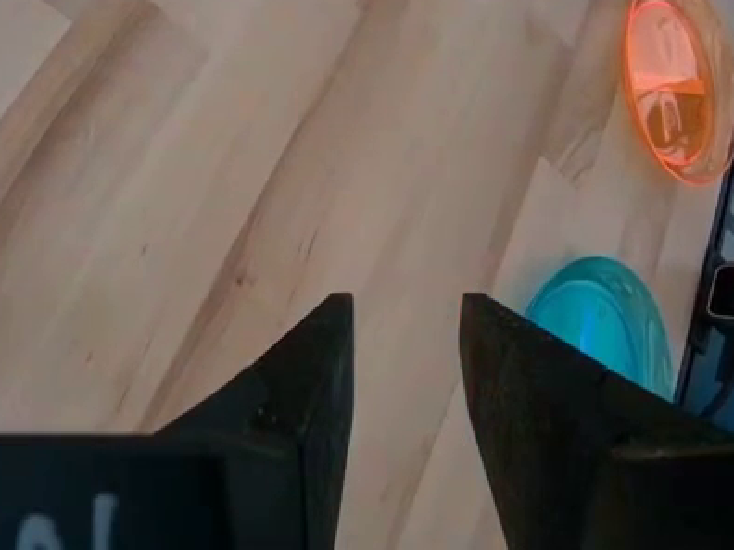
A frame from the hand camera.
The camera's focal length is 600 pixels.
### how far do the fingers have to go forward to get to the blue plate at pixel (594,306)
22.9 centimetres

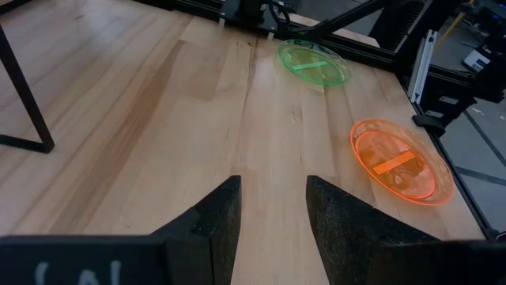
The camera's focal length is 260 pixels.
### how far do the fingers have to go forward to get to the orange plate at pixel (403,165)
25.0 centimetres

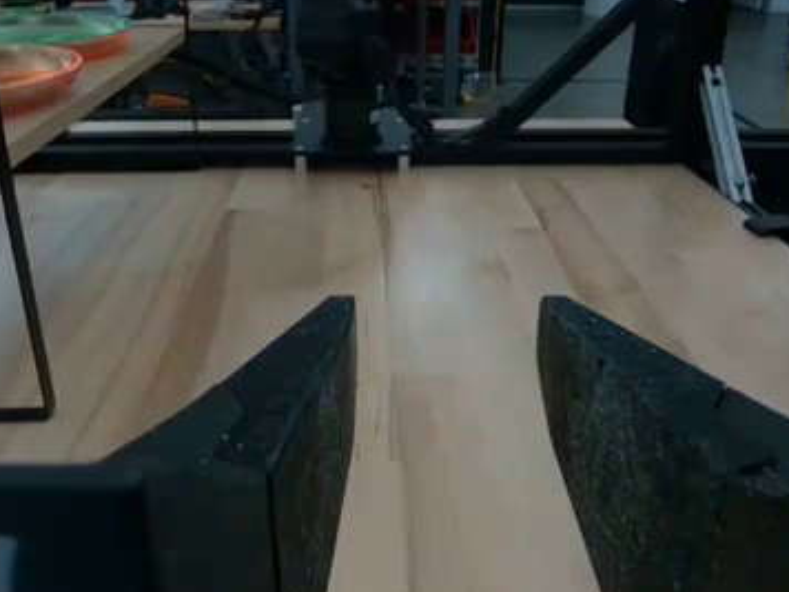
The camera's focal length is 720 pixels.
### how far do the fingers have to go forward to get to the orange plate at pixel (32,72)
32.6 centimetres

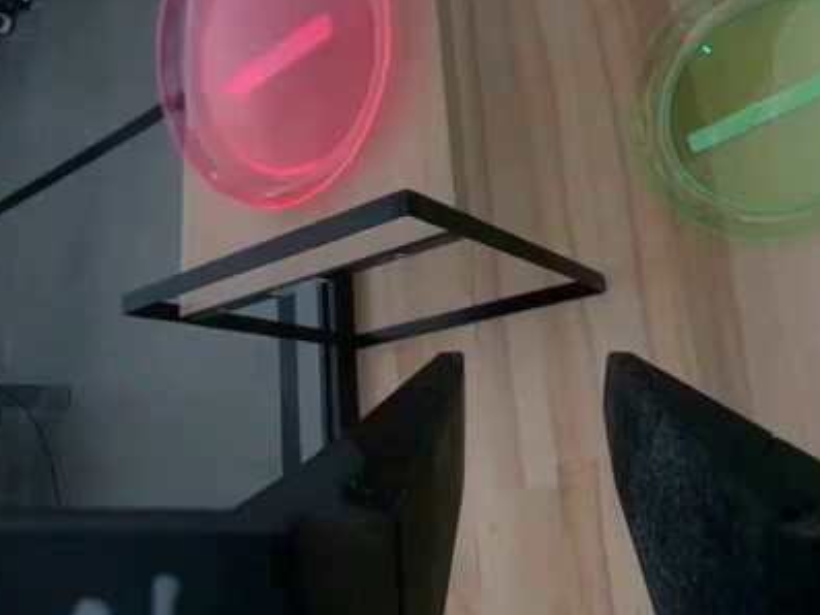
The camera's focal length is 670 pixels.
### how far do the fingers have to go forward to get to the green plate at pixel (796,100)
26.3 centimetres

